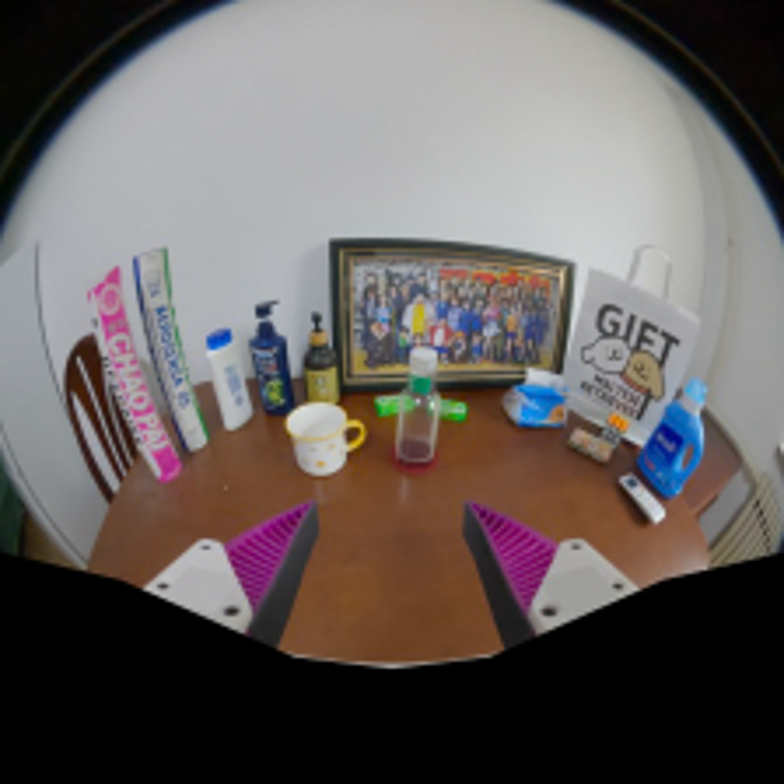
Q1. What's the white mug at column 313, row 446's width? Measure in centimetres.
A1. 11.0

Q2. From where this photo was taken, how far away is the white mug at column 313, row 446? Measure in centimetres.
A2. 44.8

